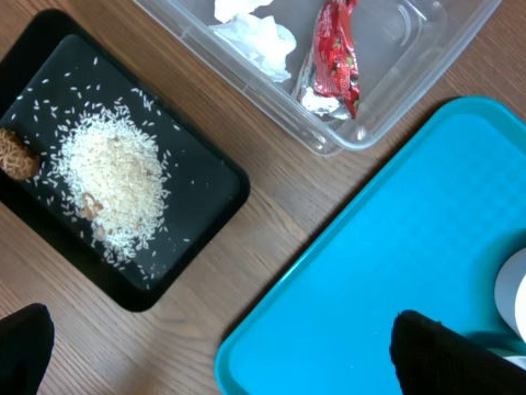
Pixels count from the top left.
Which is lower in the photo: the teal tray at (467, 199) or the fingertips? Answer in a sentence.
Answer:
In the photo, the fingertips appear lower than the teal tray at (467, 199).
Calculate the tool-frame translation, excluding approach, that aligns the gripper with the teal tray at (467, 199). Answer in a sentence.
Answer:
Move the gripper 26 centimetres to the right and 9 centimetres down.
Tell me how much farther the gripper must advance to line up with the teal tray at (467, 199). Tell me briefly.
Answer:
26 centimetres in the pointing direction.
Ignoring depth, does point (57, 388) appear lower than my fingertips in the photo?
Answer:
Yes.
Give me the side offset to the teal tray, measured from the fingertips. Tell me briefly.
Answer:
26 centimetres to the right, roughly.
